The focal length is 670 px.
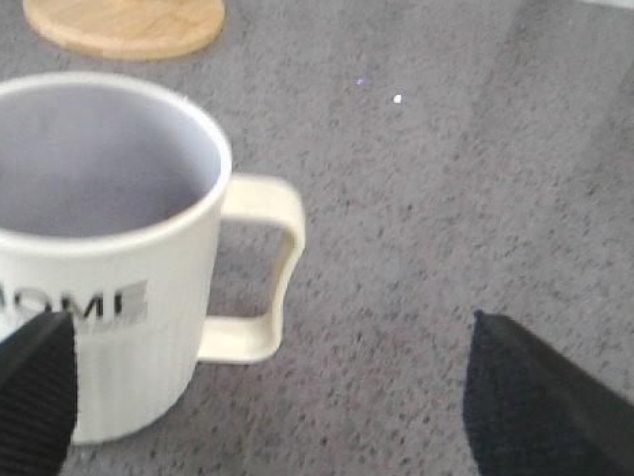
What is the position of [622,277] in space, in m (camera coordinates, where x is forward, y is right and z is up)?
(0.335, 0.146, -0.018)

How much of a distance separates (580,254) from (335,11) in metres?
0.264

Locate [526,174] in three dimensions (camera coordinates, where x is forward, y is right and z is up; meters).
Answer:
(0.384, 0.117, 0.036)

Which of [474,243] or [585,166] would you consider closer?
[474,243]

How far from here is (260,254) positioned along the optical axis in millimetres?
301

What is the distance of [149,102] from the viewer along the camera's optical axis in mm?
214

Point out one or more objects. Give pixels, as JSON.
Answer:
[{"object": "cup", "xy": [75, 243]}]

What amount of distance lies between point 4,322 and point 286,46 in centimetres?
31.5

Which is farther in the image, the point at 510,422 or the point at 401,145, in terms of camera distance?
the point at 401,145

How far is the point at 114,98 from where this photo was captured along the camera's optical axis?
214mm

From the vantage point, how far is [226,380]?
0.251 meters

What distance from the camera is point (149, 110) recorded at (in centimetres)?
21.5

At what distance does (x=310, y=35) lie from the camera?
46.2 cm

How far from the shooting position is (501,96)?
1.460ft

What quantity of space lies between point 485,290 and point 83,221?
0.585 feet

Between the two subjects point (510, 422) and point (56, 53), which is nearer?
point (510, 422)

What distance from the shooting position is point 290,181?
0.343 metres

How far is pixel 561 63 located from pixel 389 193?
0.228 m
